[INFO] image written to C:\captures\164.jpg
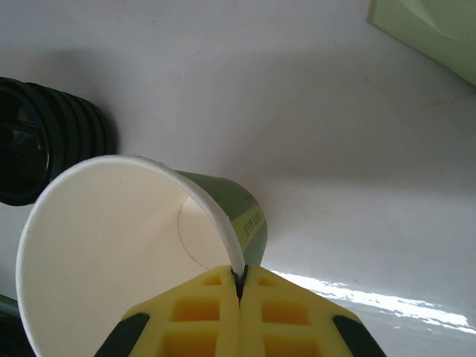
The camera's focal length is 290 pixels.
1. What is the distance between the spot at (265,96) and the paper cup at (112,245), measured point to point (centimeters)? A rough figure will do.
14 centimetres.
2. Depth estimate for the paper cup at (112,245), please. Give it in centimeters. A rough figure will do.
14 centimetres.
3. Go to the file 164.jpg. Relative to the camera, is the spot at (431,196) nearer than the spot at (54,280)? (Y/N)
N.
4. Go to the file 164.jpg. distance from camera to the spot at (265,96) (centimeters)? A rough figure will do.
20 centimetres.
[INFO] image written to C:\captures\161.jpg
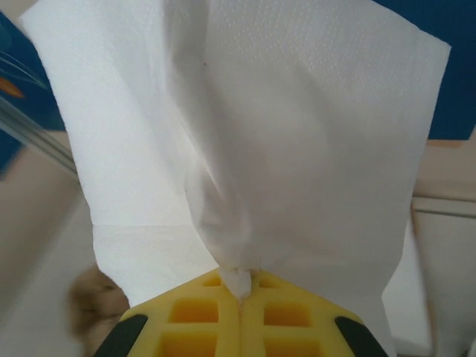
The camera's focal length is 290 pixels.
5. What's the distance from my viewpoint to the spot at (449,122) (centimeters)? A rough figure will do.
32 centimetres.
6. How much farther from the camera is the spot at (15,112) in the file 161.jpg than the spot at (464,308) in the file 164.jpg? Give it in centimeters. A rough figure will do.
45 centimetres.
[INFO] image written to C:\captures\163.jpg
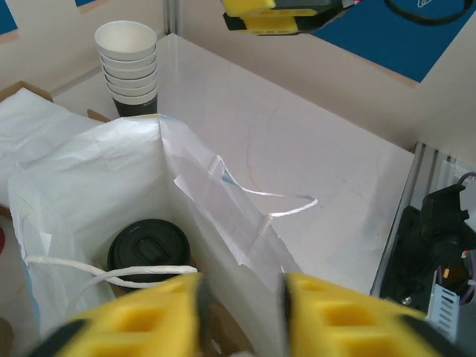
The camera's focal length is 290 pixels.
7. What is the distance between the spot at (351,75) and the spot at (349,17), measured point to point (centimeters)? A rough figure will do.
12 centimetres.
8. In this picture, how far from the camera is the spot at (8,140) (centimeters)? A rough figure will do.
48 centimetres.
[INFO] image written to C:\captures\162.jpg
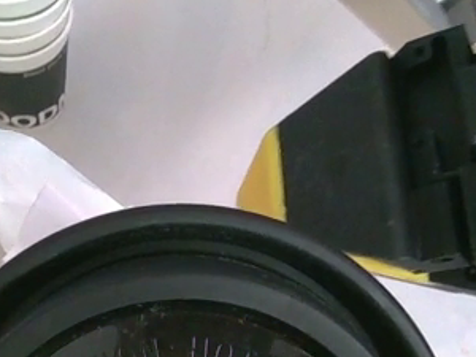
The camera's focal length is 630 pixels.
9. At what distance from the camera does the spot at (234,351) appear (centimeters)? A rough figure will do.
8 centimetres.
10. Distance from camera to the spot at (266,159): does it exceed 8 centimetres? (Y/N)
Y.
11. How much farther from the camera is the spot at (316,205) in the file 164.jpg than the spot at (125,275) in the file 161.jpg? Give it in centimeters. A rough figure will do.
7 centimetres.
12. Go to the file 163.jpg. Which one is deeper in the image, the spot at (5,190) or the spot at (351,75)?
The spot at (351,75).
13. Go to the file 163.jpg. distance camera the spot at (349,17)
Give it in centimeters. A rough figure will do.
60 centimetres.
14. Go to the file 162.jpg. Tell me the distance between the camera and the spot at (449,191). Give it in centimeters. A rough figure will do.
16 centimetres.
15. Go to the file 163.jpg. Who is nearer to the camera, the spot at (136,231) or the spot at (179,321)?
The spot at (179,321).
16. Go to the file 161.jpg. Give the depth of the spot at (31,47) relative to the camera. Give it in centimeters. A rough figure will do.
42 centimetres.
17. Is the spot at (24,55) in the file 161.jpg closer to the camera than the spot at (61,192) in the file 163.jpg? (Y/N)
N.
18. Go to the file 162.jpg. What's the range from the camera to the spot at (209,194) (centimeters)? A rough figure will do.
52 centimetres.
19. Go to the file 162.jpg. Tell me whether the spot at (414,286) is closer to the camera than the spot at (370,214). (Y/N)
N.
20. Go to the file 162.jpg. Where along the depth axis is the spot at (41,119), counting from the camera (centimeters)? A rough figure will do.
51 centimetres.
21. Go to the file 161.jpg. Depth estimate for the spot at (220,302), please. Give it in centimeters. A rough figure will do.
7 centimetres.
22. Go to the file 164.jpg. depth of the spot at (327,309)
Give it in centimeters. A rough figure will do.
7 centimetres.
